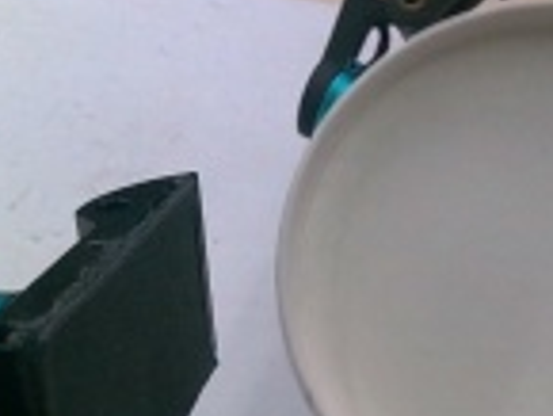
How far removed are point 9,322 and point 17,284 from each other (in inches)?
9.51

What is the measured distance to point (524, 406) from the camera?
86 millimetres

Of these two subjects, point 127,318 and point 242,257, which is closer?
point 127,318

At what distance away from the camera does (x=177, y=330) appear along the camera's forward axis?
0.095 metres

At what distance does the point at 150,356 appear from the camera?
8.9cm

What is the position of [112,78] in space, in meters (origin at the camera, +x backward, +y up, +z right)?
(-0.393, 0.058, -0.070)

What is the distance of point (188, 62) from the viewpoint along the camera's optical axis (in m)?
0.402

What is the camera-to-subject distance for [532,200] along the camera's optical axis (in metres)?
0.086

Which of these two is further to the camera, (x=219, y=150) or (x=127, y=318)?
(x=219, y=150)

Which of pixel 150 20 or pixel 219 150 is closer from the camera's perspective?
pixel 219 150

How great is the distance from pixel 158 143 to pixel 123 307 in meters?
0.282

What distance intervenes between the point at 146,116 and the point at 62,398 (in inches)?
12.09

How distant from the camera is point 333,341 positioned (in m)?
0.090

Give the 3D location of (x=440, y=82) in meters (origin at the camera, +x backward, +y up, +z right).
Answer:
(-0.086, 0.013, 0.017)

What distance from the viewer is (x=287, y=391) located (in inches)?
10.55

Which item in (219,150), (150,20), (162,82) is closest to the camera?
(219,150)

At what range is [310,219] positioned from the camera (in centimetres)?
9.0

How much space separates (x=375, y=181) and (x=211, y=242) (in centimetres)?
23.2

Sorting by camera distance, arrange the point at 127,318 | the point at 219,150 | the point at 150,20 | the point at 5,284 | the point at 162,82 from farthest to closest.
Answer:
1. the point at 150,20
2. the point at 162,82
3. the point at 219,150
4. the point at 5,284
5. the point at 127,318

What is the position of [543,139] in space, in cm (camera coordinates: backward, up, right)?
(-8.5, 0.7, 2.8)

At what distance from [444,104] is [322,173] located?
1.5 cm

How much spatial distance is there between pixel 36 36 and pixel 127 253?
0.358 metres

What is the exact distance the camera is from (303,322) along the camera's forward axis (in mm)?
90
